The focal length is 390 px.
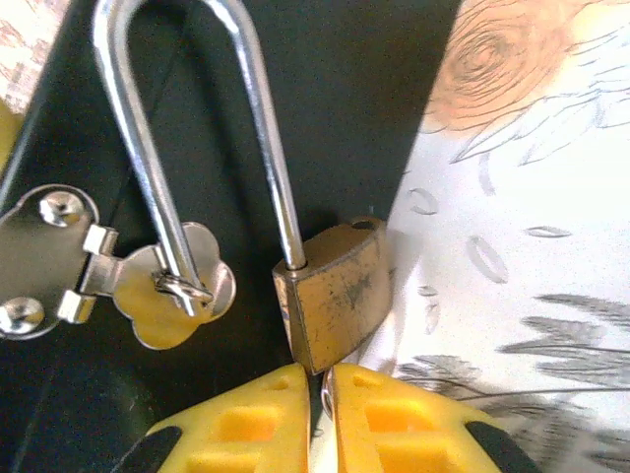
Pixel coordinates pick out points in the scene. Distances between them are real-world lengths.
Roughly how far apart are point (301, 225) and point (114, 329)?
0.05 m

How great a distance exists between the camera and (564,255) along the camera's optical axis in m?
0.08

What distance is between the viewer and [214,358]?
3.33 inches

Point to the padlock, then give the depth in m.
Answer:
(335, 296), 0.083 m

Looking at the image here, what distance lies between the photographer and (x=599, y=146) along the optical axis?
3.15 inches

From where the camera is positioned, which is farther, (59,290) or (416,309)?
(416,309)

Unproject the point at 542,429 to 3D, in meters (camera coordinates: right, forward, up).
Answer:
(0.043, 0.072, -0.037)

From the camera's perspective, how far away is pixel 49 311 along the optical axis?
6.2cm

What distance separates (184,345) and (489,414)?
0.07 metres

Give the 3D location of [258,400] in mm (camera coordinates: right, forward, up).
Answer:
(-11, 73, -31)

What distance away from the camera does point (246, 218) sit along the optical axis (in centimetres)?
8.6

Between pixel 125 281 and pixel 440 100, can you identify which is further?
pixel 440 100

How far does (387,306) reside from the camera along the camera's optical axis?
0.326 ft

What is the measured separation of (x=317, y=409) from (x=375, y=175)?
0.215 ft

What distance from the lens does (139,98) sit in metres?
0.06

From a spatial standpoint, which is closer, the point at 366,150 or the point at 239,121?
the point at 239,121

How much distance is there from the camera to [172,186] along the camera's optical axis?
73 millimetres

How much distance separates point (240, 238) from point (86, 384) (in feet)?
0.13
